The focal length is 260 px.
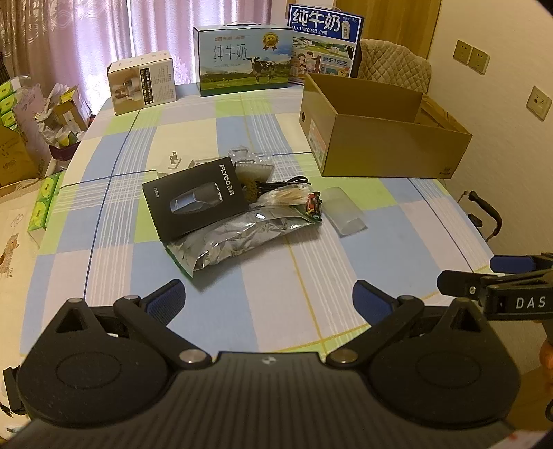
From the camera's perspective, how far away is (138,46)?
1144mm

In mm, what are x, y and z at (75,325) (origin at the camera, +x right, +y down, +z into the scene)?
(-71, 39, 69)

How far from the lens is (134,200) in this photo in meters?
0.39

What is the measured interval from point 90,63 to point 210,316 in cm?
171.0

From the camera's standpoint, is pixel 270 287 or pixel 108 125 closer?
pixel 270 287

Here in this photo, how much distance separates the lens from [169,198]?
303mm

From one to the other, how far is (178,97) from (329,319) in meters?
0.69

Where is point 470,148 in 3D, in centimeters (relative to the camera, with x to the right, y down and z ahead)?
(78.6, -27.9, 75.5)

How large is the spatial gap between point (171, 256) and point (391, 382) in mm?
316

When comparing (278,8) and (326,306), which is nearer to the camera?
(326,306)

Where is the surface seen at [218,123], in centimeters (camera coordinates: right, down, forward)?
(-11.9, -22.4, 56.1)

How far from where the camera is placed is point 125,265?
1.006 feet

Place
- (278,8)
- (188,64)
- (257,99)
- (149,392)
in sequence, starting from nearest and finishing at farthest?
(149,392)
(257,99)
(278,8)
(188,64)

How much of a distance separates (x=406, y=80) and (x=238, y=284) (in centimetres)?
102.4

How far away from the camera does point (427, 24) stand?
0.69m

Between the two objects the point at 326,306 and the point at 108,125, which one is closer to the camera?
the point at 326,306

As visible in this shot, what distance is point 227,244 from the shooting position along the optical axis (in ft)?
0.97

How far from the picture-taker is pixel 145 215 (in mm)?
369

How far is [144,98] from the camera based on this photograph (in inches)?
23.20

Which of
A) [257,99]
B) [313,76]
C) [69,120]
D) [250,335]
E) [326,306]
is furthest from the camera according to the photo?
[69,120]

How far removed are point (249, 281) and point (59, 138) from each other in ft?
3.70

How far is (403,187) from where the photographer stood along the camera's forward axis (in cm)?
45.9

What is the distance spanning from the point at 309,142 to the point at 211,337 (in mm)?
420
